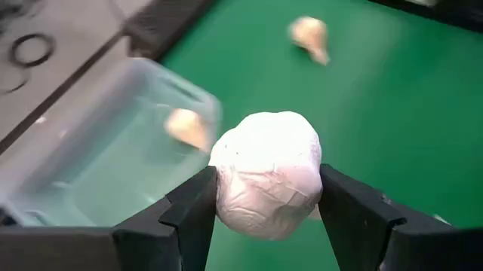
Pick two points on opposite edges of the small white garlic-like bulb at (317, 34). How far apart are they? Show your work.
True size ≈ 4.5 cm
Endpoints: (305, 48), (325, 26)
Apparent size = sqrt((325 - 305)^2 + (48 - 26)^2) = 30 px
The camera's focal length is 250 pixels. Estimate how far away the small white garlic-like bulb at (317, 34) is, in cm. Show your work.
Distance from the camera = focal length * true size / apparent size = 250 * 4.5 / 30 = 37.5 cm
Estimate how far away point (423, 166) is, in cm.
29.4
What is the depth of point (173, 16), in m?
0.42
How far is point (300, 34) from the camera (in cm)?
36.0
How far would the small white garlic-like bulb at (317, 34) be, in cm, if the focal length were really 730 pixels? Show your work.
Distance from the camera = focal length * true size / apparent size = 730 * 4.5 / 30 = 109.5 cm
